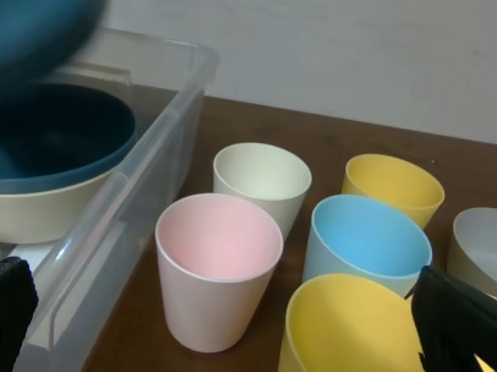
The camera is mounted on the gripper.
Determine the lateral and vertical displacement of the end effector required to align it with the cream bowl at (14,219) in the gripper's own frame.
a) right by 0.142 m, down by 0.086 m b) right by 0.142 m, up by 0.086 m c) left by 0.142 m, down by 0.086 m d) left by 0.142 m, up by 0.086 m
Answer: c) left by 0.142 m, down by 0.086 m
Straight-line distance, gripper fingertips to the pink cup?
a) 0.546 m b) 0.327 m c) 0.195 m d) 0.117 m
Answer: c) 0.195 m
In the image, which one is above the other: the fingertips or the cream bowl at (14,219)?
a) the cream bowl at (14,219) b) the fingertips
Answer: a) the cream bowl at (14,219)
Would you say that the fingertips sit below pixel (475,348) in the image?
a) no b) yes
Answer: a) no
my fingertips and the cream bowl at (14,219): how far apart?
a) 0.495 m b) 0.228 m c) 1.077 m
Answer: b) 0.228 m
